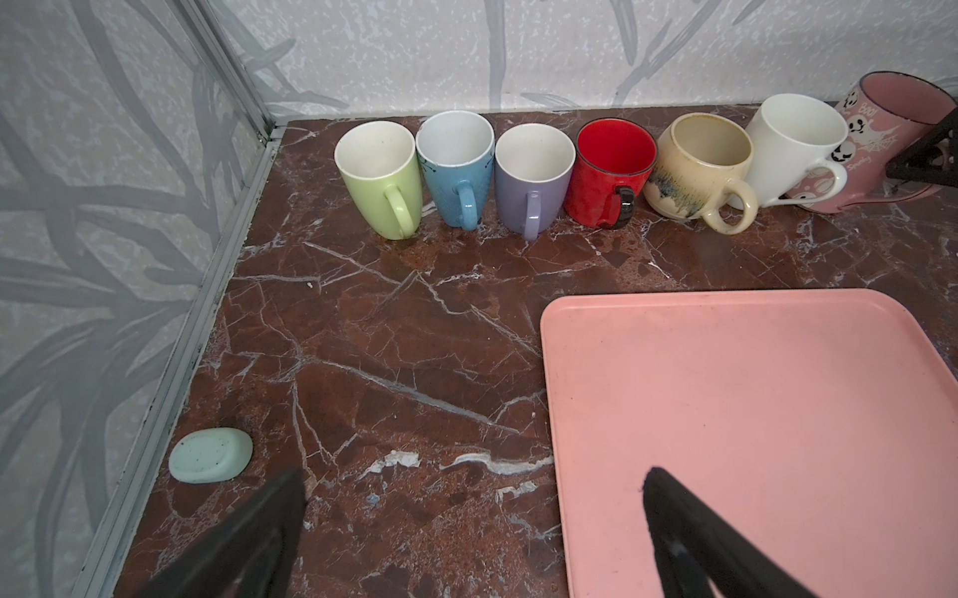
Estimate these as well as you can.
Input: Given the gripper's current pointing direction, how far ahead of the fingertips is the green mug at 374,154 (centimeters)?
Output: Around 34.4 cm
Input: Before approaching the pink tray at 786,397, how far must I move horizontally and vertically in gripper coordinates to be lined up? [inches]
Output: 11.6 in right, then 5.3 in down
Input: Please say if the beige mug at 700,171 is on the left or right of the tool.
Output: Right
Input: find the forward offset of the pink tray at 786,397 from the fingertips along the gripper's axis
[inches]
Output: Around 7.1 in
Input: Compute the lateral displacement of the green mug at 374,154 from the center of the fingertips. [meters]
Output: 0.116 m left
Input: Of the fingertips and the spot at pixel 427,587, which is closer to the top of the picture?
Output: The fingertips
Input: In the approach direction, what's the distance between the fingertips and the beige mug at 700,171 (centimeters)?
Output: Around 30.4 cm
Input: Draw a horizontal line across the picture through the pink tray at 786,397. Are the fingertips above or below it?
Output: Below
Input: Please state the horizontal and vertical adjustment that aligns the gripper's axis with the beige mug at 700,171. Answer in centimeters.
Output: 23.2 cm right, then 4.0 cm up
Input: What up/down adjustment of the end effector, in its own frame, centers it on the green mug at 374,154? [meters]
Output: 0.052 m up
